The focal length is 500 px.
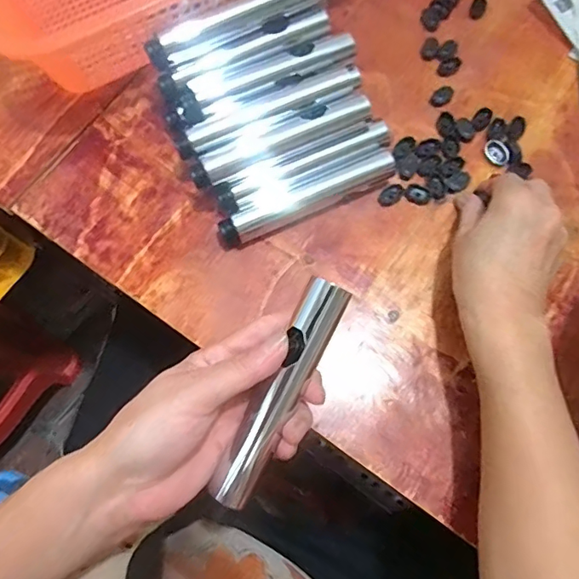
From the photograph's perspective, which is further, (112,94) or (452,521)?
(112,94)

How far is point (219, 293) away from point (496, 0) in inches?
15.08

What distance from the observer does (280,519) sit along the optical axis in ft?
1.885

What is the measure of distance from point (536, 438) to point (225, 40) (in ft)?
1.192

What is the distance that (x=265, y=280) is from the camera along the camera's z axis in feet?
1.294

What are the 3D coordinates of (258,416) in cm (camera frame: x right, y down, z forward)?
(-1.8, 7.3, 28.3)

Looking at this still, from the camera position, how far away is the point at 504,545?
10.88 inches

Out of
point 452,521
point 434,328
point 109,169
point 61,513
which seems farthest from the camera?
point 109,169

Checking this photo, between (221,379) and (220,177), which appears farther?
(220,177)

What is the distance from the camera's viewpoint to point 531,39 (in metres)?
0.459

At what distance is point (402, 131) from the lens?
17.16 inches

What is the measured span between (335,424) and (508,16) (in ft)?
1.340

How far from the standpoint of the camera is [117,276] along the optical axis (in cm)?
39.6

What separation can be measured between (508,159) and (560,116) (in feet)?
0.229

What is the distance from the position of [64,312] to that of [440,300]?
0.912 meters

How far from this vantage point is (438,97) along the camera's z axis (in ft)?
1.440

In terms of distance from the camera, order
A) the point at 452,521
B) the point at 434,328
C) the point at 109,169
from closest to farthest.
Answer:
the point at 452,521, the point at 434,328, the point at 109,169

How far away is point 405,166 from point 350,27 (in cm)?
15.0

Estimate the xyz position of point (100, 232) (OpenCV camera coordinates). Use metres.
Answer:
(-0.155, -0.047, 0.407)

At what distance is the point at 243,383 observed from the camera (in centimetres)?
26.9

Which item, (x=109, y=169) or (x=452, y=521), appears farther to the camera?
(x=109, y=169)

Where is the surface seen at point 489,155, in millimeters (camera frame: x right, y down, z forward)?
(171, -115, 423)

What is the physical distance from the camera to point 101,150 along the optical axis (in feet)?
1.406
